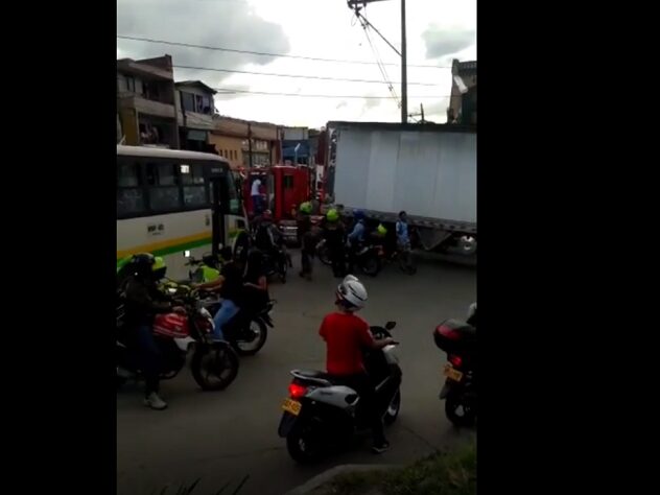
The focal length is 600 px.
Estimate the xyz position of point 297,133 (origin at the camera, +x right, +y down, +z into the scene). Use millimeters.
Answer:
(-2463, -8569, 45248)

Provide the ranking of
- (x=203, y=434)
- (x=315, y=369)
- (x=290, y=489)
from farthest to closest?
(x=315, y=369) > (x=203, y=434) > (x=290, y=489)

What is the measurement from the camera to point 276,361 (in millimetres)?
7052

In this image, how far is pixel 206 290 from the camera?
23.7 ft

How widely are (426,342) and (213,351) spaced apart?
3214 mm

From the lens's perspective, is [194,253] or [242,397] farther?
[194,253]

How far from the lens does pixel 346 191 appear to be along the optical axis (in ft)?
49.0

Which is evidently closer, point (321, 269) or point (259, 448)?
point (259, 448)

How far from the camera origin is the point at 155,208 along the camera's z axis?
32.5 ft

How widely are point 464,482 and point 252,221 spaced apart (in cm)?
1165

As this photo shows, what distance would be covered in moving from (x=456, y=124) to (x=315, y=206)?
4375mm

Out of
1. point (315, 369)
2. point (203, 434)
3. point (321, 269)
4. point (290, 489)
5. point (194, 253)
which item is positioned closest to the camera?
point (290, 489)

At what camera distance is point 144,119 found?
27528 mm

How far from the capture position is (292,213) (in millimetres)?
17810

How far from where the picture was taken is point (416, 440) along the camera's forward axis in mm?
5081

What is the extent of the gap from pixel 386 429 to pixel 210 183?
745 centimetres

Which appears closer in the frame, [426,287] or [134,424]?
[134,424]

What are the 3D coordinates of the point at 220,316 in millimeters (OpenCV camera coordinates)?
(-1208, 770, 6642)

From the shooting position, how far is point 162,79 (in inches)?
1183

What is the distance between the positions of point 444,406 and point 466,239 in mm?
9456

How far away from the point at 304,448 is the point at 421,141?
10431 millimetres

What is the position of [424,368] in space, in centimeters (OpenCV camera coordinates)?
(108, 138, 702)

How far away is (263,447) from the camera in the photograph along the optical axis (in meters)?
4.81
